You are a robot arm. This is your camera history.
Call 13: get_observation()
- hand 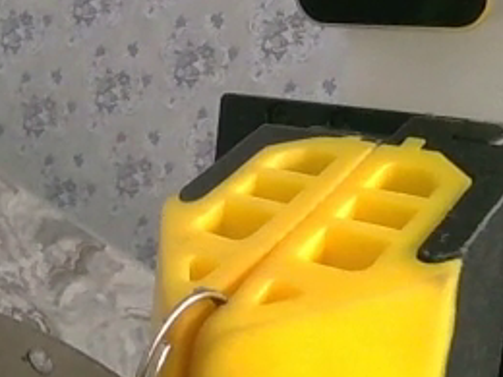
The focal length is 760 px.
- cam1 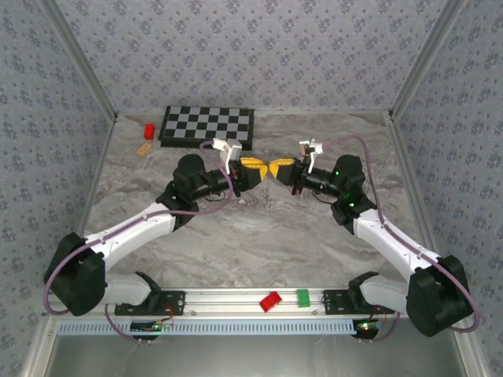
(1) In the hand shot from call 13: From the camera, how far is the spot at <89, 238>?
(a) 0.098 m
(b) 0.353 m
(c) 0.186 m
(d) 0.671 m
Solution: d
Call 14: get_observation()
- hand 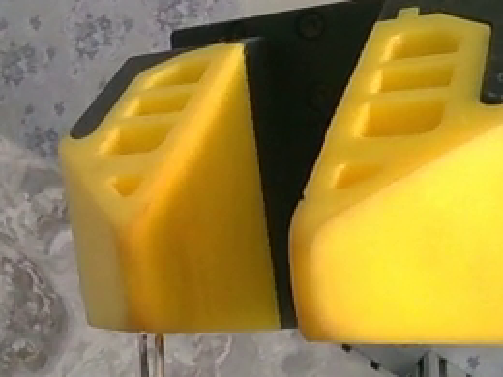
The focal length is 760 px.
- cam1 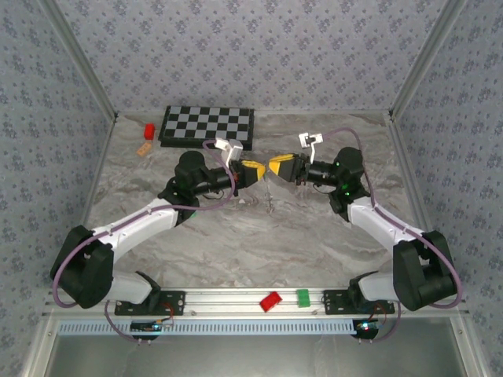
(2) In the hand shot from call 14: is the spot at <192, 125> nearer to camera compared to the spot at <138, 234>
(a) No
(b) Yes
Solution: a
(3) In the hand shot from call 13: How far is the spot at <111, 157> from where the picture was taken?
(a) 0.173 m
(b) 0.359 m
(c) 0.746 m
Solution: c
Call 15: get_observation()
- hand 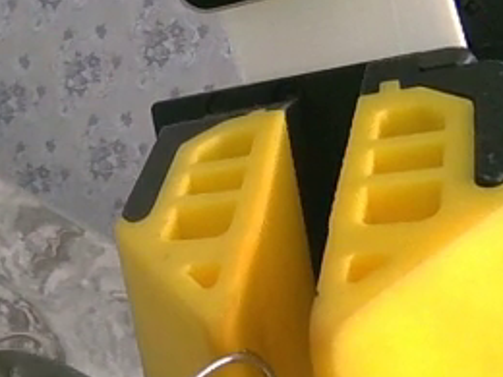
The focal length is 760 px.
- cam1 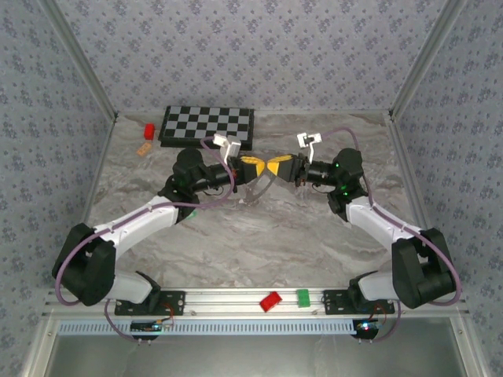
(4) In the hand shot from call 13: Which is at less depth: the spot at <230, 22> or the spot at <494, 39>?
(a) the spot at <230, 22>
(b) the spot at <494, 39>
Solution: b
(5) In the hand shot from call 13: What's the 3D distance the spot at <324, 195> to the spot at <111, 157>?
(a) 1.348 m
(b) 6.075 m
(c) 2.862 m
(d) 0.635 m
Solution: d
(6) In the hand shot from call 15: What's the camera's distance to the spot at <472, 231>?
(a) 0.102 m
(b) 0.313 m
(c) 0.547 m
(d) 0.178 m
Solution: a
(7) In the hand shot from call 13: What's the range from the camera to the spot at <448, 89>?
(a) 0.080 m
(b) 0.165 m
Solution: b
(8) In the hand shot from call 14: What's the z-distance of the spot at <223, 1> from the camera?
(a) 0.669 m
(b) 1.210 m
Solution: a
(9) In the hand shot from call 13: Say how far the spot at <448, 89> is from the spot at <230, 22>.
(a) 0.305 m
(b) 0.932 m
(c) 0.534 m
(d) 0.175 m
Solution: c
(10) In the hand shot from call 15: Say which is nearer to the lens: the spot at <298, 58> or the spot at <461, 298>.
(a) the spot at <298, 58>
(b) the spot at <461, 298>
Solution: b
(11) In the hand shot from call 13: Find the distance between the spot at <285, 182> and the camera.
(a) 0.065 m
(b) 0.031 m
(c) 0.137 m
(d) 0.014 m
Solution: c
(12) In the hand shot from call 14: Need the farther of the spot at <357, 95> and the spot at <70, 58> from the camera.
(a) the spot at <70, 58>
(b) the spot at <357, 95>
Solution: a
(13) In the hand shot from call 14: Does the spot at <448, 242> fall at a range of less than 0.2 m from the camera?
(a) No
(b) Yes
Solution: b
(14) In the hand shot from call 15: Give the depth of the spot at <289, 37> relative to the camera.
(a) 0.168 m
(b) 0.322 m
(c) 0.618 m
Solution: a
